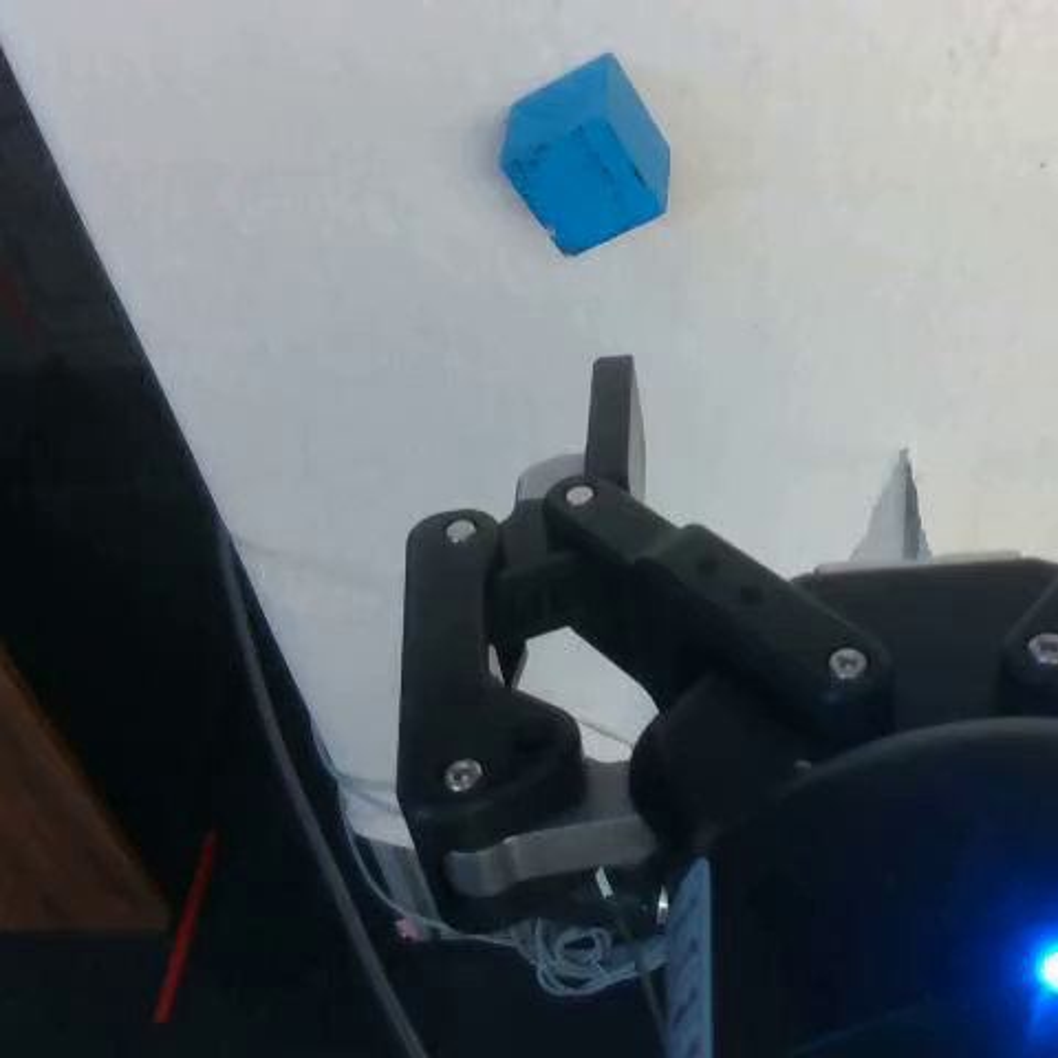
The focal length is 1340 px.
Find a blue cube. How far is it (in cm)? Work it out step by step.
Location: (585, 155)
Endpoints: (546, 87), (625, 230)
Span in pixels = √((625 − 546)² + (230 − 87)²) = 163 px
Actual span ≈ 6.6 cm
Distance = focal length × actual span / span in pixels = 1340 × 6.6 / 163 = 54.3 cm
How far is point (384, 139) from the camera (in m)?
0.580
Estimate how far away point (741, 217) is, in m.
0.605
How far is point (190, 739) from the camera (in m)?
1.211
